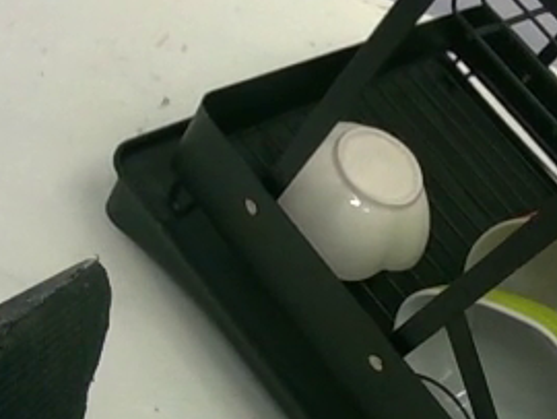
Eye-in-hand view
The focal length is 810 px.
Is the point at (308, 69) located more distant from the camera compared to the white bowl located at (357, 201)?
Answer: Yes
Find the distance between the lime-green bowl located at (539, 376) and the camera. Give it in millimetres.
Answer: Around 363 mm
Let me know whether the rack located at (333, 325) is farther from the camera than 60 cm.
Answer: No
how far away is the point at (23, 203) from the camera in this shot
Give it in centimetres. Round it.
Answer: Around 45 cm
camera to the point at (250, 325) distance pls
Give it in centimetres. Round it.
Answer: Around 41 cm
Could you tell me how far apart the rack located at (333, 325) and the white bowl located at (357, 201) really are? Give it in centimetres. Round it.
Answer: Around 7 cm
